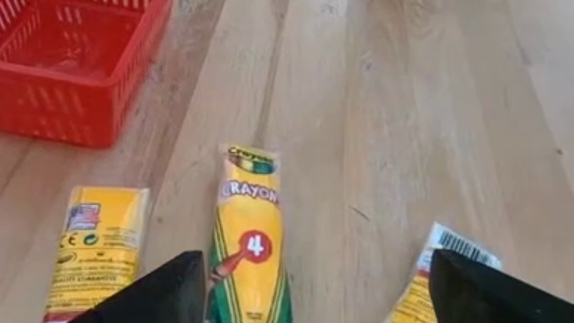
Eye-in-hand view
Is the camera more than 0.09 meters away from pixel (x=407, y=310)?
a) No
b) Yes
b
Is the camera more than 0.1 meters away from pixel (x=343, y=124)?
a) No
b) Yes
b
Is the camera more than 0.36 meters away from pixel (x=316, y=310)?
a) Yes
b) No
b
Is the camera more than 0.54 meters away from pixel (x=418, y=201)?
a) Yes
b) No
b
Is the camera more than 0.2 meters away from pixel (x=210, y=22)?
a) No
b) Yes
b
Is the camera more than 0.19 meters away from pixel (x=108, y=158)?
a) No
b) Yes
b
